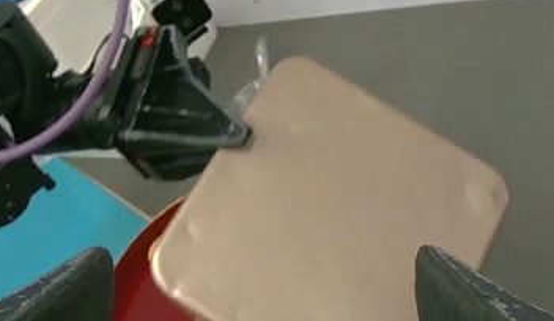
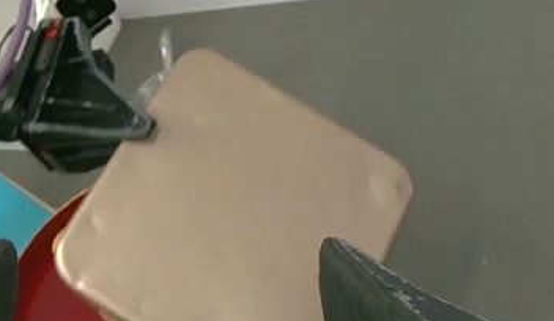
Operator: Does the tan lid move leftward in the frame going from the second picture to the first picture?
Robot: no
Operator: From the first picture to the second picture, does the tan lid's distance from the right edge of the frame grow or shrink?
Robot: grow
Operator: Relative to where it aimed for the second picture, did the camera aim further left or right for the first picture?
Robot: left
